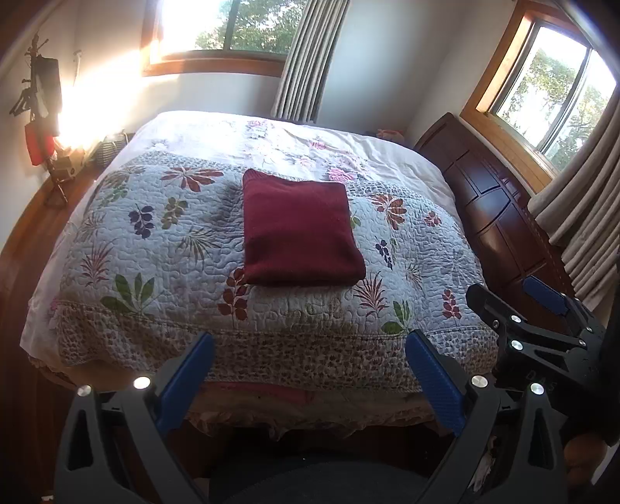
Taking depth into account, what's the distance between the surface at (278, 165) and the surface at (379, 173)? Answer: 524 millimetres
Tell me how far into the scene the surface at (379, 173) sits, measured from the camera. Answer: 1154 millimetres
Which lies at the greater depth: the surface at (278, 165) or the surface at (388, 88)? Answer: The surface at (388, 88)
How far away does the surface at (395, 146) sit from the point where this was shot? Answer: 1305 millimetres
